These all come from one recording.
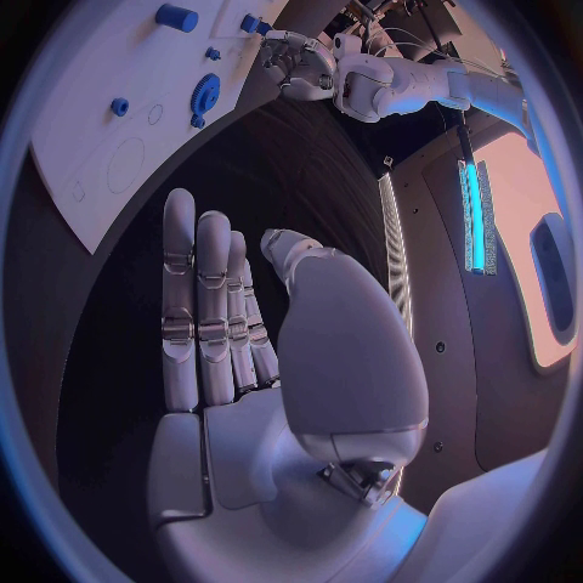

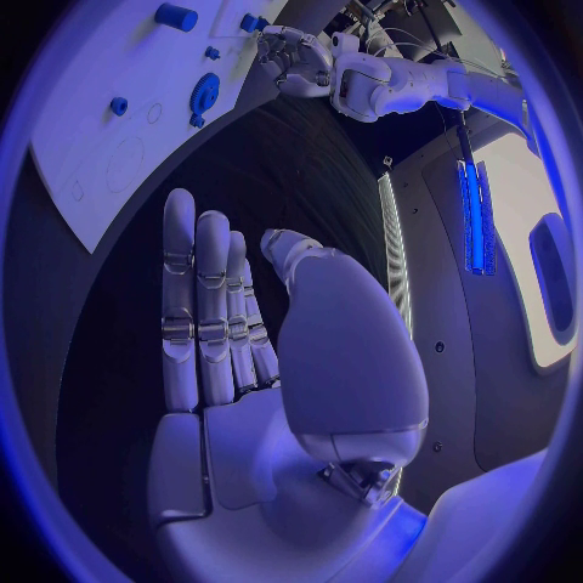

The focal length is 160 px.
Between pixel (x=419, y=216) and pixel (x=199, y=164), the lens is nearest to pixel (x=199, y=164).
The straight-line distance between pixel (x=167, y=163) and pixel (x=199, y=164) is 0.10 metres.
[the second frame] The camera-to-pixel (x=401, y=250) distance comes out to 1.76 metres.
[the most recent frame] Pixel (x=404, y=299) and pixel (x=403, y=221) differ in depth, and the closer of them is pixel (x=404, y=299).
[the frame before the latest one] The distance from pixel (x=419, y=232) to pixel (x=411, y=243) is 0.17 metres.
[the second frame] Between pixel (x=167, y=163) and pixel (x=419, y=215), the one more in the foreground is pixel (x=167, y=163).
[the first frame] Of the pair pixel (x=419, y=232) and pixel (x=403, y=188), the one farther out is pixel (x=403, y=188).
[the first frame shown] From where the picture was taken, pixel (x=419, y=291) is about 1.44 metres away.
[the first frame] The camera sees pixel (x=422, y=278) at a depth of 1.44 metres.
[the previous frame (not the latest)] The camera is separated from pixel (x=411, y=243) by 1.69 metres.
